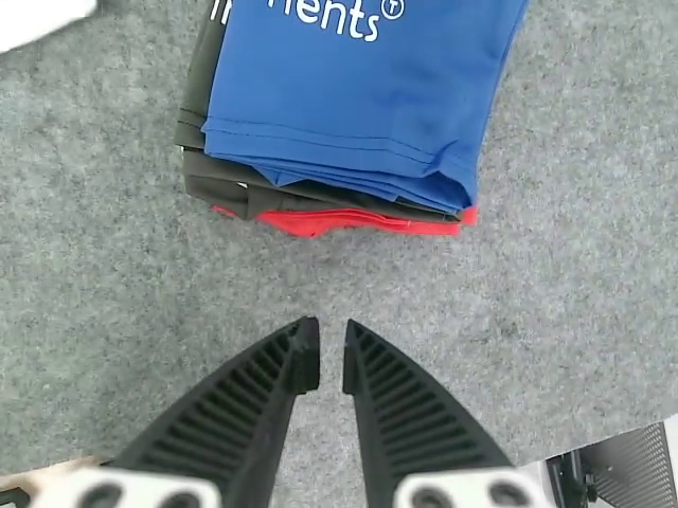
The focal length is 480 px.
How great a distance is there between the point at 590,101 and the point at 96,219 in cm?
32.4

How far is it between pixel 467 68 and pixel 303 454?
9.64 inches

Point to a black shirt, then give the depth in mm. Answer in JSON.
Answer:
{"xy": [212, 169], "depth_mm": 241}

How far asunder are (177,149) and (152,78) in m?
0.04

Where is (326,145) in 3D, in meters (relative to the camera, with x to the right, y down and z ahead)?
(-0.011, -0.053, 0.230)

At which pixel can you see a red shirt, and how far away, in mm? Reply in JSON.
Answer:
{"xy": [339, 220], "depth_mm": 272}

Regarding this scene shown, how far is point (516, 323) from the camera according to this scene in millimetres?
333

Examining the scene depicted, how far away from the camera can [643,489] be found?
35.77 inches

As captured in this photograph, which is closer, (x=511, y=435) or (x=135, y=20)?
(x=135, y=20)

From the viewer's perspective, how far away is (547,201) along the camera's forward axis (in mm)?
331

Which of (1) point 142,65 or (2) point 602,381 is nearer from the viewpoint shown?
(1) point 142,65

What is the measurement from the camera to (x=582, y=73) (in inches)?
12.91

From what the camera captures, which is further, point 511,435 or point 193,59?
point 511,435

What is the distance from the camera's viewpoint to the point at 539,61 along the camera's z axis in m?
0.32

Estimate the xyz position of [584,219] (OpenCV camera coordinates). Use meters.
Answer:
(0.166, -0.025, 0.339)

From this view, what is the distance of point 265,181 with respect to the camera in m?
0.24

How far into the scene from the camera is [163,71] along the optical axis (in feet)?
0.86

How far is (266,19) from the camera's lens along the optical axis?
0.764 ft

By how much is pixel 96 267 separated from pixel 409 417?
0.732 feet
